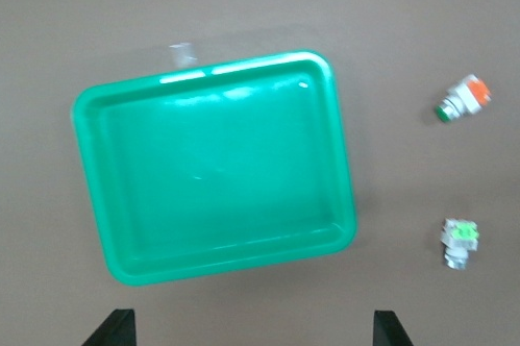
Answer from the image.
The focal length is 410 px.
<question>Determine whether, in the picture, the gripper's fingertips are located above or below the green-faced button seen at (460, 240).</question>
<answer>below</answer>
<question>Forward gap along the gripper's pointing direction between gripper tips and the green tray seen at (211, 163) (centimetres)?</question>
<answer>38.0 cm</answer>
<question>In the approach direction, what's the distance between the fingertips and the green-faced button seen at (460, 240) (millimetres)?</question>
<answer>367 mm</answer>
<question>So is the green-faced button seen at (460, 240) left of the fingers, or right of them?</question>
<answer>right</answer>
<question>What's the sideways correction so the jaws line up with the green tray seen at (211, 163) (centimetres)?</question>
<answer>left by 8.4 cm</answer>
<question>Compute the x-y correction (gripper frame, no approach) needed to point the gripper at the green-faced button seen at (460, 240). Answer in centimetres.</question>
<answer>right by 24.7 cm / down by 6.7 cm</answer>
